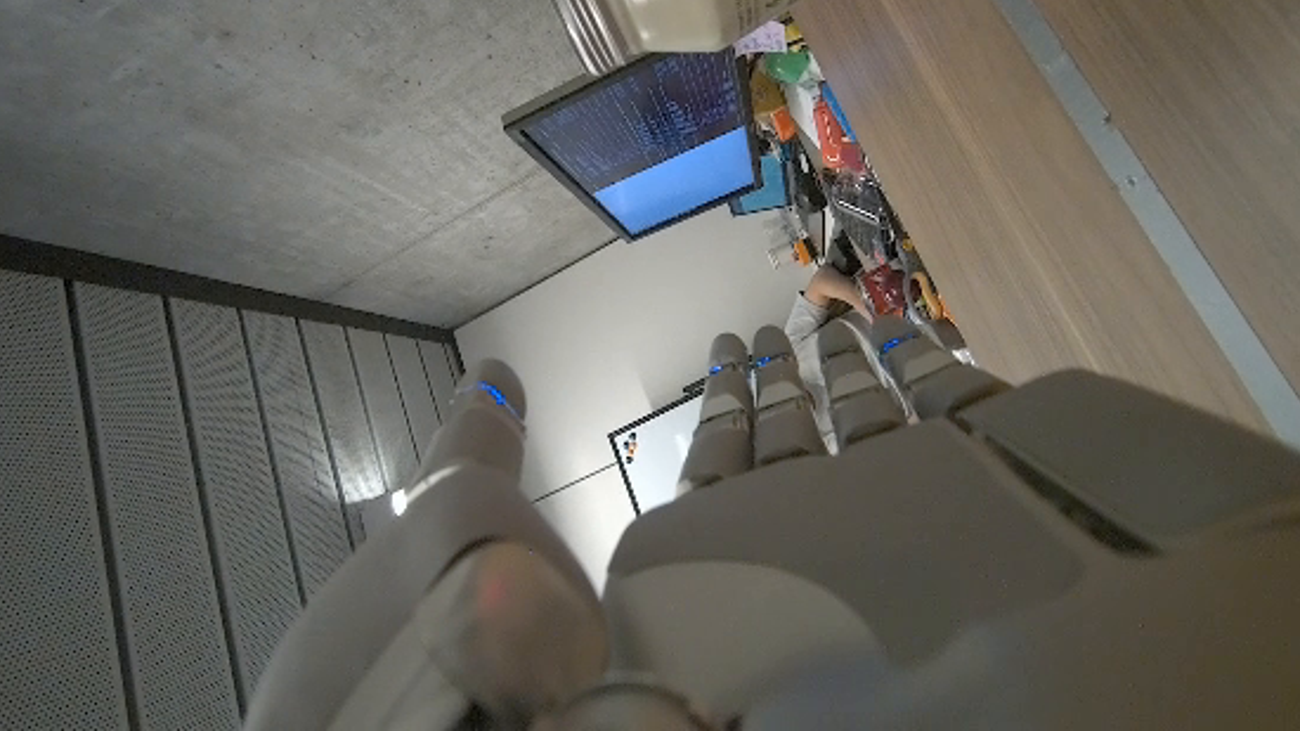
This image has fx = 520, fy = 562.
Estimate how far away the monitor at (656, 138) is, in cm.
94.3
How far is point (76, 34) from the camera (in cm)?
88.6
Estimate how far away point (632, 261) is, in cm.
242.8
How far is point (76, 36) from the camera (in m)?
0.889
